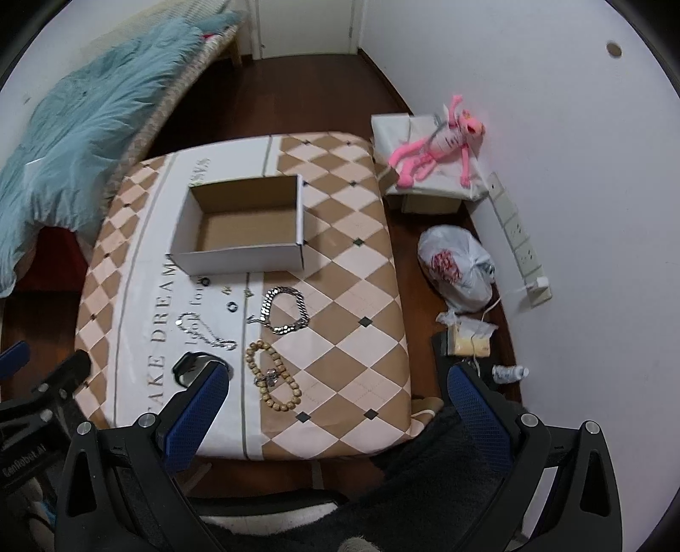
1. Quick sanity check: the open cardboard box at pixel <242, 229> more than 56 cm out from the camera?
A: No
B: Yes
A
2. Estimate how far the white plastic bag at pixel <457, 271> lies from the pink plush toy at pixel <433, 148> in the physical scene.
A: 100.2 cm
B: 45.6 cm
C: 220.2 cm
B
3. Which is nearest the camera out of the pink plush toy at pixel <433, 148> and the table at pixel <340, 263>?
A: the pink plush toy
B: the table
B
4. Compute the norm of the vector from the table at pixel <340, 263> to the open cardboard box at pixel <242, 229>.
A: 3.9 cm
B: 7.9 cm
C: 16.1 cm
C
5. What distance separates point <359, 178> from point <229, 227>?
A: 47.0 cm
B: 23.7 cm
B
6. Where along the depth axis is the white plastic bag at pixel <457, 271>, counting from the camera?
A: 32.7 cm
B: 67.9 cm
B
